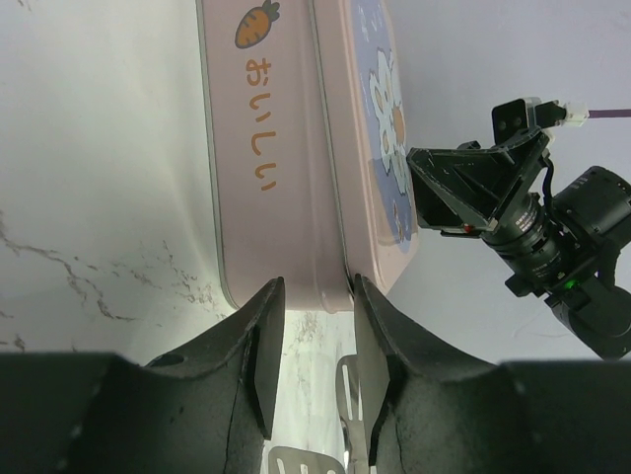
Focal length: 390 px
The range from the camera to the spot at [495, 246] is 0.355 m.
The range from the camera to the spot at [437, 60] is 0.448 m.
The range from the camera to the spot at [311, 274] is 0.154 m.
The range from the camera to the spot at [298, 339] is 0.250 m.
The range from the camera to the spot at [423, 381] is 0.045 m.
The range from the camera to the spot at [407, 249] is 0.235 m.
